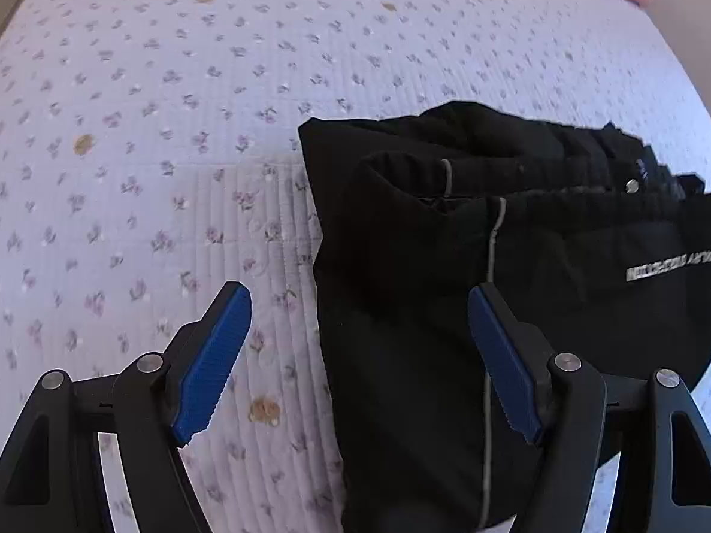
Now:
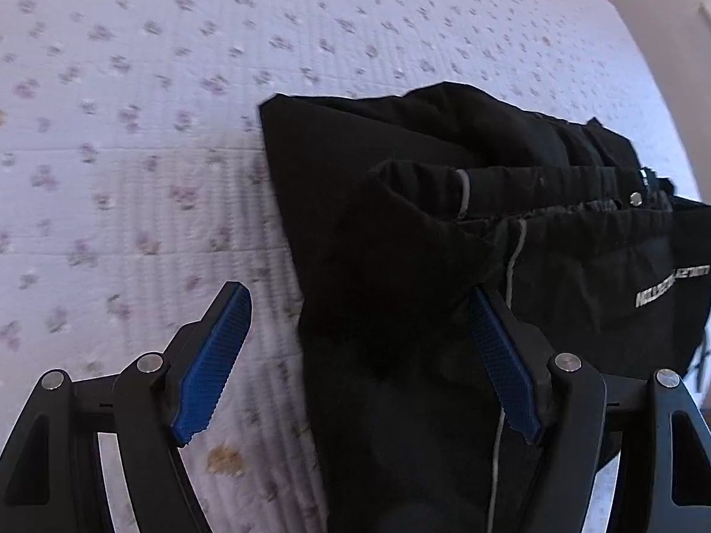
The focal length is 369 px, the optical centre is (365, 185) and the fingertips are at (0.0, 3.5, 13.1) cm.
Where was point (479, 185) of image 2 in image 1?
[461, 171]
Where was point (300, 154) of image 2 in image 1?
[332, 162]
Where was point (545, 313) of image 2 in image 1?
[527, 277]
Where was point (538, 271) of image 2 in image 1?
[519, 241]
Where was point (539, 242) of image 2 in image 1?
[520, 217]
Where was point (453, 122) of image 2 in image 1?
[461, 133]
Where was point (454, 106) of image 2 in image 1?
[462, 120]
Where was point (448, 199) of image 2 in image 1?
[435, 182]
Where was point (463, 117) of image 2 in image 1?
[469, 129]
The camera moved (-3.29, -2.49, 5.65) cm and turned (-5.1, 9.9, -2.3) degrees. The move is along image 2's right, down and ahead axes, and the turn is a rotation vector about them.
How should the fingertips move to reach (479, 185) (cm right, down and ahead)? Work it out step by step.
Same point in image 1: (461, 171)
Lens distortion: small
Corrected for the turn = (461, 171) rotated by (5.1, -9.9, 2.3) degrees = (397, 141)
Shift in x = 397 - 479 = -82 px
Pixels from centre = 397 - 365 = 32 px
Depth = (focal length · move right - pixels from centre · move ahead) / shift = (369 · (-3.29) - 32 · 5.65) / (-82) = (-1214.01 - 180.8) / (-82) = -1394.81 / (-82) = 17.0 cm
Right of the camera = (x - centre x) · depth / focal length = (479 - 365) · 17.0 / 369 = 5.3 cm
Down from the camera = (y - centre y) · depth / focal length = (185 - 185) · 17.0 / 369 = 0.0 cm
Offset = (right, down, depth) - fingertips = (5.3, 0.0, 17.0) - (0.0, 3.5, 13.1) = (5.3, -3.5, 3.9) cm
Would the fingertips close on that exact spot? no
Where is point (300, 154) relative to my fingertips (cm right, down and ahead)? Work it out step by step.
Same point in image 1: (332, 162)
Lens distortion: small
Corrected for the turn = (332, 162) rotated by (5.1, -9.9, 2.3) degrees = (267, 125)
Shift in x = 267 - 300 = -33 px
Pixels from centre = 267 - 365 = -98 px
Depth = (focal length · move right - pixels from centre · move ahead) / shift = (369 · (-3.29) - (-98) · 5.65) / (-33) = (-1214.01 - (-553.7)) / (-33) = -660.31 / (-33) = 20.0 cm
Right of the camera = (x - centre x) · depth / focal length = (300 - 365) · 20.0 / 369 = -3.5 cm
Down from the camera = (y - centre y) · depth / focal length = (154 - 185) · 20.0 / 369 = -1.7 cm
Offset = (right, down, depth) - fingertips = (-3.5, -1.7, 20.0) - (0.0, 3.5, 13.1) = (-3.5, -5.2, 6.9) cm
Would the fingertips close on that exact spot? no
